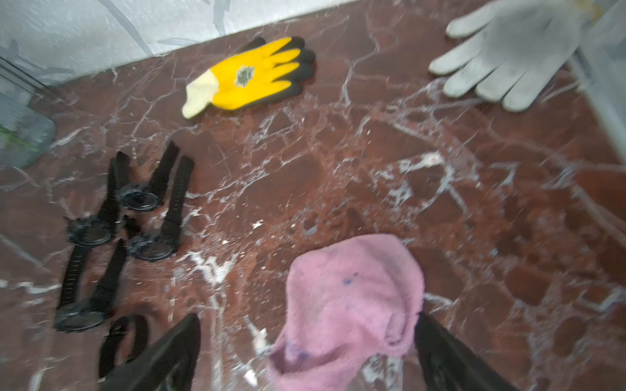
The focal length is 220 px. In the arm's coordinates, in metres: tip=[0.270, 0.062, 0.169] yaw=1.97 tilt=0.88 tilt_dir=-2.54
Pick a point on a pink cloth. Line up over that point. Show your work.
Pink cloth: pixel (355, 284)
Going straight down, the gripper lands at: (339, 308)
Offset right in the picture ≈ 0.016 m
Offset up in the picture ≈ 0.020 m
Picture right, in the arm's axes = (cos(yaw), sin(yaw)) = (cos(1.97), sin(1.97)) = (-0.389, 0.921)
Picture up, in the arm's axes = (-sin(yaw), cos(yaw)) = (-0.921, -0.389)
Move = offset right × picture right + offset up × picture up = 0.016 × (-0.389, 0.921) + 0.020 × (-0.921, -0.389) = (-0.025, 0.007) m
New position = tip + move = (0.270, 0.062) + (-0.025, 0.007) = (0.245, 0.069) m
Length of the move = √((-0.025)² + 0.007²) = 0.026 m
Lined up before the move (within 0.02 m)? 0.026 ≥ 0.02, so no
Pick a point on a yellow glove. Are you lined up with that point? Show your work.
Yellow glove: pixel (257, 76)
Going straight down, the gripper lands at: (339, 308)
Offset right in the picture ≈ -0.119 m
Offset up in the picture ≈ 0.323 m
Picture right, in the arm's axes = (cos(yaw), sin(yaw)) = (cos(1.97), sin(1.97)) = (-0.389, 0.921)
Picture up, in the arm's axes = (-sin(yaw), cos(yaw)) = (-0.921, -0.389)
Move = offset right × picture right + offset up × picture up = -0.119 × (-0.389, 0.921) + 0.323 × (-0.921, -0.389) = (-0.251, -0.235) m
New position = tip + move = (0.270, 0.062) + (-0.251, -0.235) = (0.019, -0.173) m
Length of the move = √((-0.251)² + (-0.235)²) = 0.344 m
Lined up (within 0.02 m)? 0.344 ≥ 0.02, so no
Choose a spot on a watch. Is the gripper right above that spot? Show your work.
Watch: pixel (140, 196)
Going straight down, the gripper lands at: (339, 308)
Offset right in the picture ≈ -0.287 m
Offset up in the picture ≈ 0.136 m
Picture right, in the arm's axes = (cos(yaw), sin(yaw)) = (cos(1.97), sin(1.97)) = (-0.389, 0.921)
Picture up, in the arm's axes = (-sin(yaw), cos(yaw)) = (-0.921, -0.389)
Move = offset right × picture right + offset up × picture up = -0.287 × (-0.389, 0.921) + 0.136 × (-0.921, -0.389) = (-0.014, -0.317) m
New position = tip + move = (0.270, 0.062) + (-0.014, -0.317) = (0.256, -0.255) m
Length of the move = √((-0.014)² + (-0.317)²) = 0.317 m
Lined up (within 0.02 m)? 0.317 ≥ 0.02, so no
